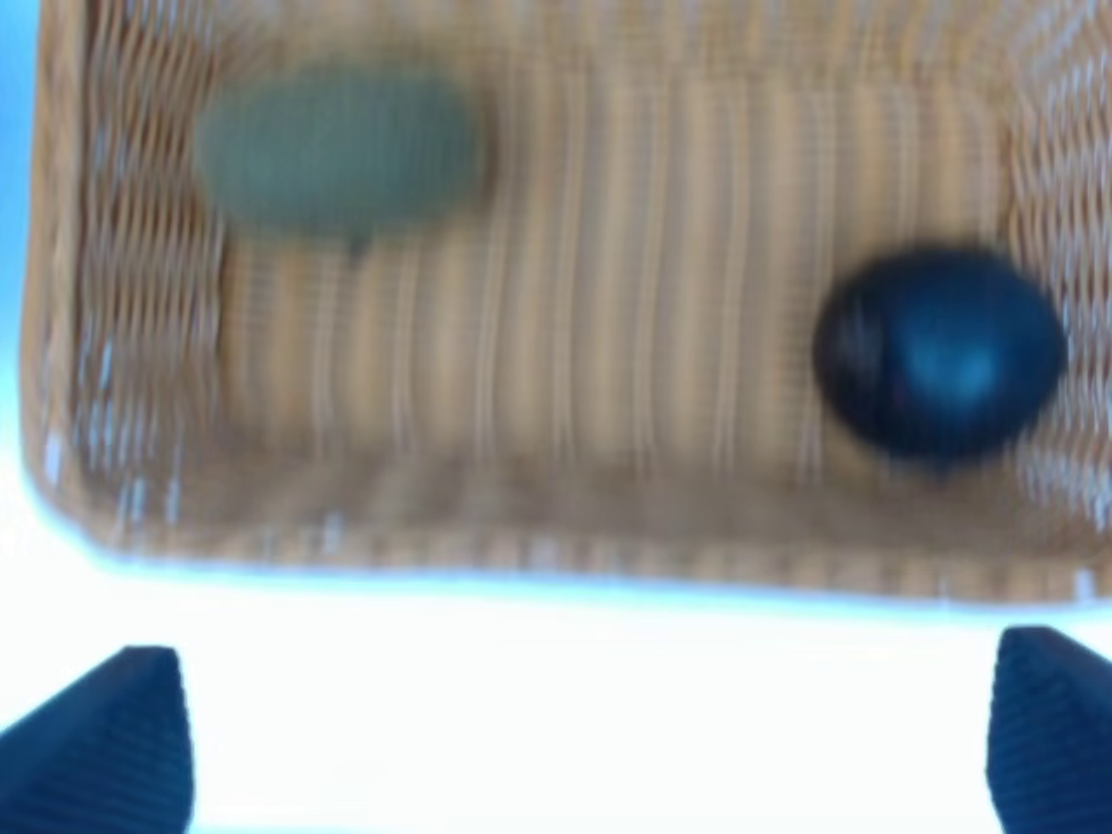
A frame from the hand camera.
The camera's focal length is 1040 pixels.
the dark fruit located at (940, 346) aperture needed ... 6.1 centimeters.
